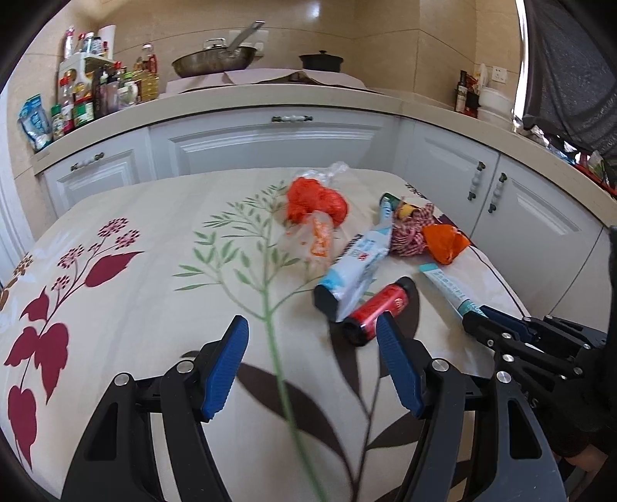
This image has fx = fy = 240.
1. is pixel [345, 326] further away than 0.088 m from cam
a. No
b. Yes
b. Yes
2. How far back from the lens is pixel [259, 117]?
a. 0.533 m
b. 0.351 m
a. 0.533 m
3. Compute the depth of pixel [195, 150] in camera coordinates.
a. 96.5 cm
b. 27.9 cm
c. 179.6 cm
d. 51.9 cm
d. 51.9 cm
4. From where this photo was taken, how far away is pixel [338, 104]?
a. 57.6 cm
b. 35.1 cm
a. 57.6 cm
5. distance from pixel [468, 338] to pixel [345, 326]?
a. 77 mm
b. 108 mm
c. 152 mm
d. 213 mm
b. 108 mm
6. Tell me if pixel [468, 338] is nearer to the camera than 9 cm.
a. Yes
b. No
b. No
